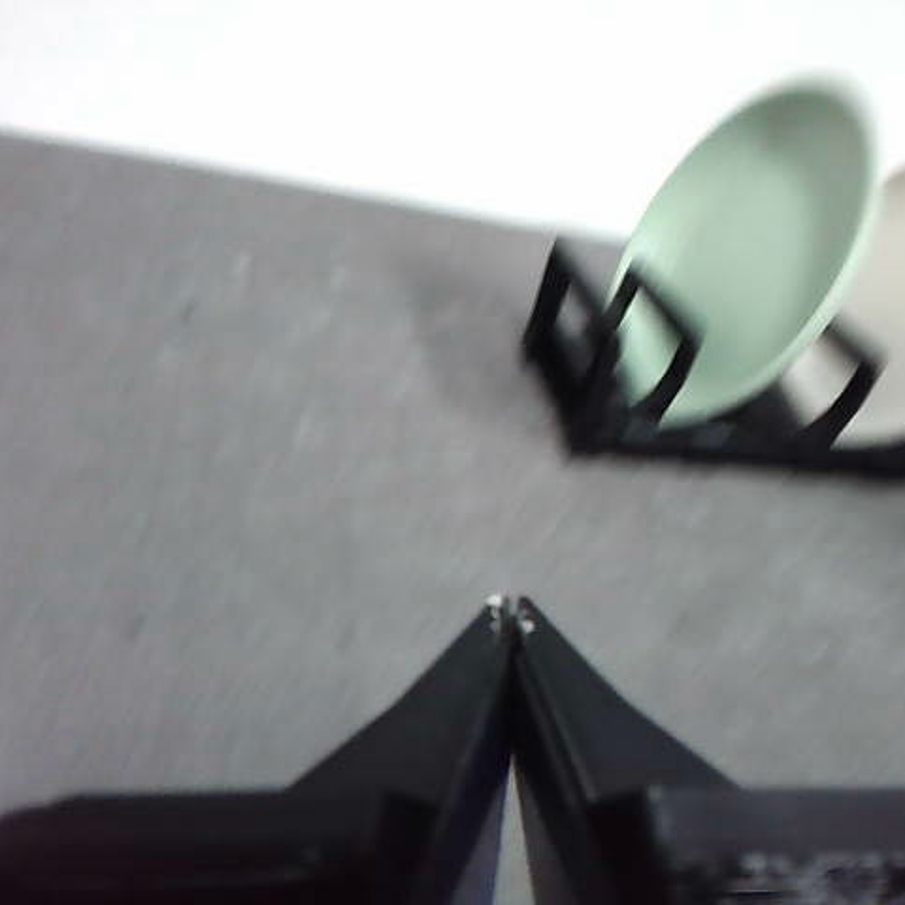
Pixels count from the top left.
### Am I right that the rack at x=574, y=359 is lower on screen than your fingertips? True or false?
False.

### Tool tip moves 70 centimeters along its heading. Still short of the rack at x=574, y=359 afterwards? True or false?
False.

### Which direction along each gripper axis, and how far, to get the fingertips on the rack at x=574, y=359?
3.7 centimeters right, 4.8 centimeters down, 36.1 centimeters forward.

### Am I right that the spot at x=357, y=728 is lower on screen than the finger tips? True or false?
True.

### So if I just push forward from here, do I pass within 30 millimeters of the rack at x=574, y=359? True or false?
False.

